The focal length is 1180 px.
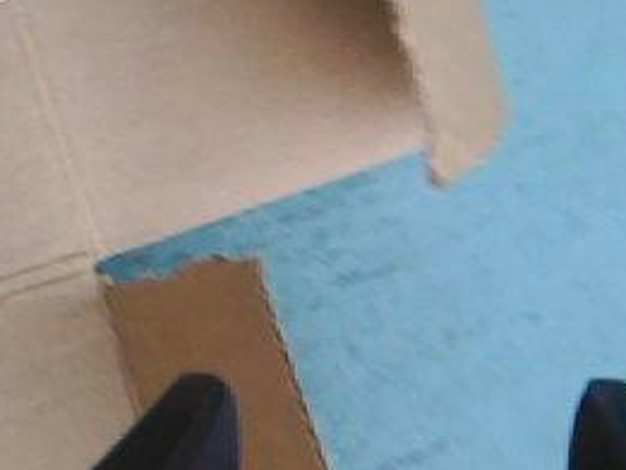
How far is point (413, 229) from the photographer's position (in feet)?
0.923

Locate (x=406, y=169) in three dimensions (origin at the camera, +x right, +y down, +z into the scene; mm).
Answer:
(22, -16, 280)

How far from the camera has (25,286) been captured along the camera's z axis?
257mm

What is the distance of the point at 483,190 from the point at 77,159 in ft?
0.315

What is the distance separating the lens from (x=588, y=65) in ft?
0.951

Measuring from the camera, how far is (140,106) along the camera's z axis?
0.260 metres

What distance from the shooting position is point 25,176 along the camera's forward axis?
10.03 inches

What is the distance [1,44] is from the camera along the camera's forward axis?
0.823ft

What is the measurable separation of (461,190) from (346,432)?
0.208ft

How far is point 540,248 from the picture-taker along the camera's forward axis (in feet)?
0.953

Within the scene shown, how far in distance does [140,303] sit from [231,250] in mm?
31

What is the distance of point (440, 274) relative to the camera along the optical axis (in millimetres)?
284

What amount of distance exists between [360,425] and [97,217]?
0.079 m

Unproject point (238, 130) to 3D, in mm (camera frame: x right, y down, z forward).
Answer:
(-17, -23, 267)

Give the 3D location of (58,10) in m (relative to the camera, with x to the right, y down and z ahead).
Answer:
(-0.054, -0.048, 0.253)

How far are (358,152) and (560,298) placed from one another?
0.211 feet

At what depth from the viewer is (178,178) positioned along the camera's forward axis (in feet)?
0.866

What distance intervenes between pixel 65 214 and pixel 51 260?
1.0 centimetres
